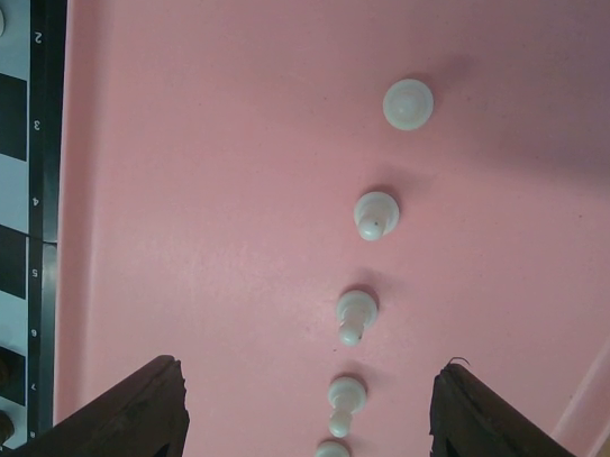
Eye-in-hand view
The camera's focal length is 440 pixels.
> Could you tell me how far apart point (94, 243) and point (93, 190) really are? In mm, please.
My estimate is 25 mm.
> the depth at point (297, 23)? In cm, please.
It's roughly 14.6 cm from the lens.
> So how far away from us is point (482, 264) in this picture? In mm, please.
About 154 mm.
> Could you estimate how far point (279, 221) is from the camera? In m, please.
0.169 m, roughly.
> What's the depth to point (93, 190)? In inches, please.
Its depth is about 7.2 in.
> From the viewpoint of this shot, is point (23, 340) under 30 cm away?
yes
